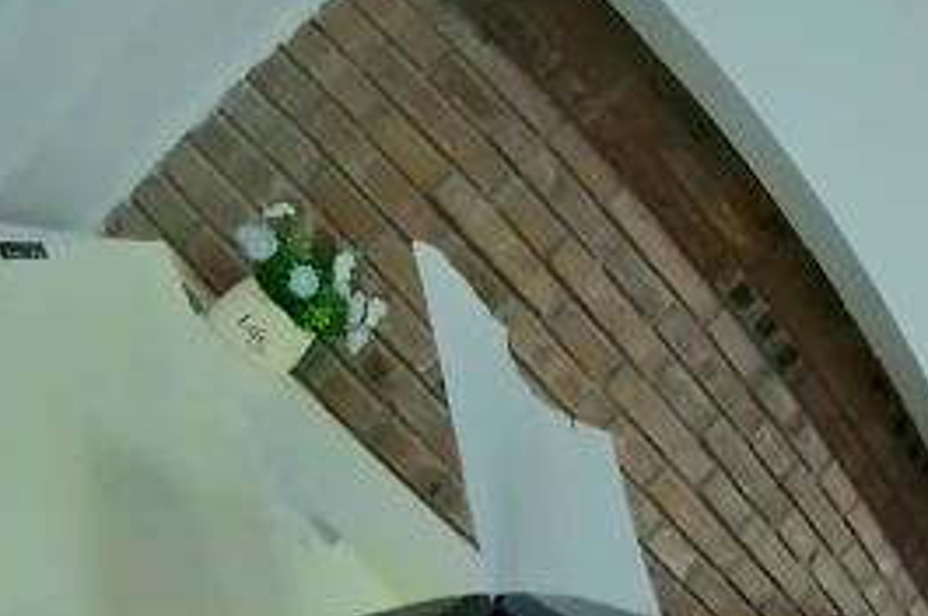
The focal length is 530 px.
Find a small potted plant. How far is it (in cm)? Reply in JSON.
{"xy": [299, 292], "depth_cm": 56.1}
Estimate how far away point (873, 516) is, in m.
0.831
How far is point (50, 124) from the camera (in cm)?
46.3
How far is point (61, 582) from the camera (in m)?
0.170
